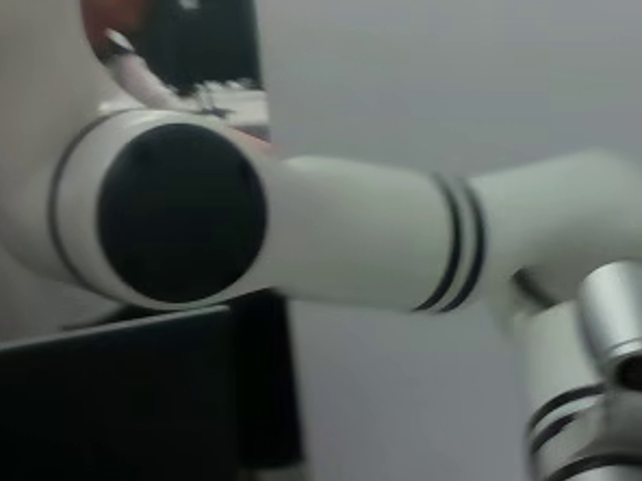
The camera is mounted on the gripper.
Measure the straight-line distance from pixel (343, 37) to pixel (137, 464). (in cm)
24.6 centimetres.

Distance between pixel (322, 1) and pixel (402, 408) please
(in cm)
23.6 centimetres.

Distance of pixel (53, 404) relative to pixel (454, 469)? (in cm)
24.8 centimetres.

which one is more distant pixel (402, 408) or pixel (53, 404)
Pixel (402, 408).

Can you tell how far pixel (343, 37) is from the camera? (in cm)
70.3 centimetres.

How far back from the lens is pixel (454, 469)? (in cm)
76.0 centimetres.

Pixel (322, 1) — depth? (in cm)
70.1 centimetres.

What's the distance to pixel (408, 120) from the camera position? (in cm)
70.9 centimetres.

